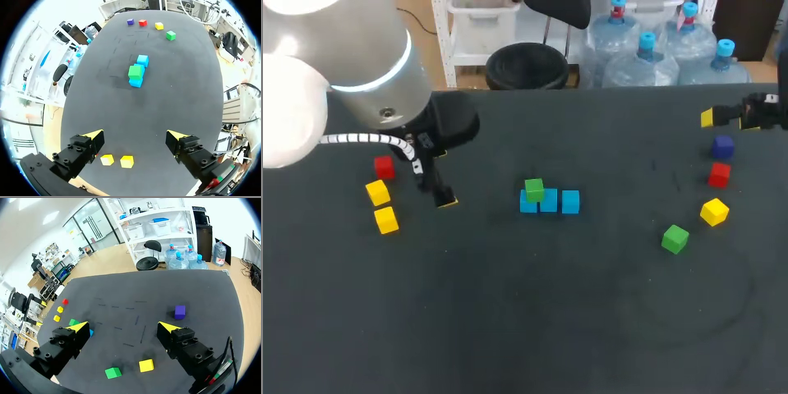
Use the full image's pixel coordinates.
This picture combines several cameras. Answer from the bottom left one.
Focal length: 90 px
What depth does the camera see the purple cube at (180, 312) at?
0.235 meters

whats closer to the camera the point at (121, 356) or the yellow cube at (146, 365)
The yellow cube at (146, 365)

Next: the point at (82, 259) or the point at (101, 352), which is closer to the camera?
The point at (101, 352)

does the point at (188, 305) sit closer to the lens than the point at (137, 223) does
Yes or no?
Yes

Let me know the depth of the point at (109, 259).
2.546 meters

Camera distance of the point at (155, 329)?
0.264 meters

